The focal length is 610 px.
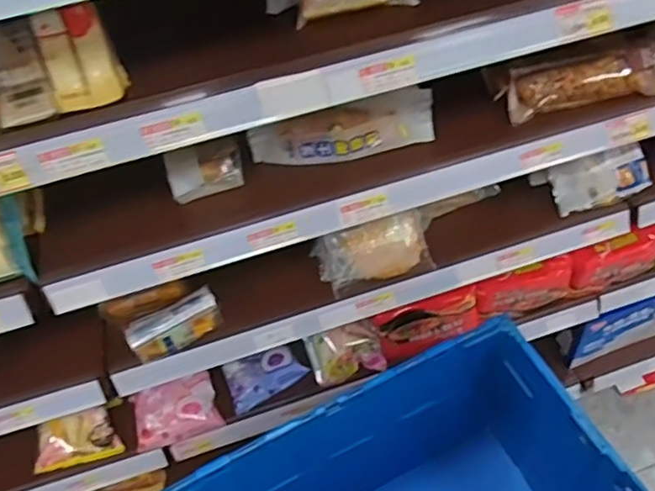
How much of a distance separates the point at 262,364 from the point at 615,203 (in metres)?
0.680

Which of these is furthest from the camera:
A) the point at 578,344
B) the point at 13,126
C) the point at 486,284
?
the point at 578,344

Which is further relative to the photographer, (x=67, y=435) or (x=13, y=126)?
(x=67, y=435)

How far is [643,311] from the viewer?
127.3cm

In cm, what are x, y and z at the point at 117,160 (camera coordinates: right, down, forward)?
(-21.6, -8.8, 64.1)

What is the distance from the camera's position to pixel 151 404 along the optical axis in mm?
1109

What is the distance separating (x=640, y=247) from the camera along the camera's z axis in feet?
3.530

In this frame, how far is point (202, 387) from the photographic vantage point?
3.669 ft

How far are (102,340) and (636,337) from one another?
1108 mm

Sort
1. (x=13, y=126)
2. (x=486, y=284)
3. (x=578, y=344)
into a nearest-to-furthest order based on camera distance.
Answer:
(x=13, y=126) → (x=486, y=284) → (x=578, y=344)

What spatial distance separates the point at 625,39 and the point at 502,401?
56.0cm

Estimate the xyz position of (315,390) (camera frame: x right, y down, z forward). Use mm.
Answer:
(-21, 271, 1138)

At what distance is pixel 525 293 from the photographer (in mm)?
1105

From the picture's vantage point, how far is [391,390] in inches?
34.28

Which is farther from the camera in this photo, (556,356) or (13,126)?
(556,356)

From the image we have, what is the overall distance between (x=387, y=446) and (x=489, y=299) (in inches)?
13.10

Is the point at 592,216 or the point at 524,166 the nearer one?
the point at 524,166

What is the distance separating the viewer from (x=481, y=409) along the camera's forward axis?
945 millimetres

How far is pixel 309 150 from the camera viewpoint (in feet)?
2.721

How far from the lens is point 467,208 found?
39.97 inches

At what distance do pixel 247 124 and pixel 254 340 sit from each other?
0.406 m

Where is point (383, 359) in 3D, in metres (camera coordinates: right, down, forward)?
(0.106, 0.214, 1.136)

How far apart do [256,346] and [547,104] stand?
0.561 metres
